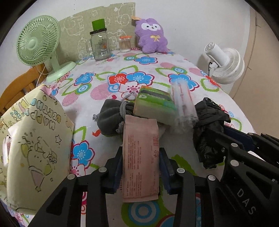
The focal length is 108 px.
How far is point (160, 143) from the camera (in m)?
0.146
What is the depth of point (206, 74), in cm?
28.2
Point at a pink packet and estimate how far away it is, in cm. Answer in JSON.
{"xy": [140, 157], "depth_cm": 10.0}
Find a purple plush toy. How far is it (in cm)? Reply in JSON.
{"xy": [151, 36], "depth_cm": 35.0}
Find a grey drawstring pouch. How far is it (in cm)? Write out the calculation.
Position in the image: (111, 115)
Edges: (105, 136), (122, 100)
Apparent size = √((122 − 105)² + (136 − 100)²) = 40 px
True size ≈ 5.5 cm
Distance from the camera = focal length × true size / apparent size = 108 × 5.5 / 40 = 14.8 cm
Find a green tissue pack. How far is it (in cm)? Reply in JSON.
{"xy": [154, 104], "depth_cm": 12.3}
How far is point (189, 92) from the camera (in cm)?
15.3
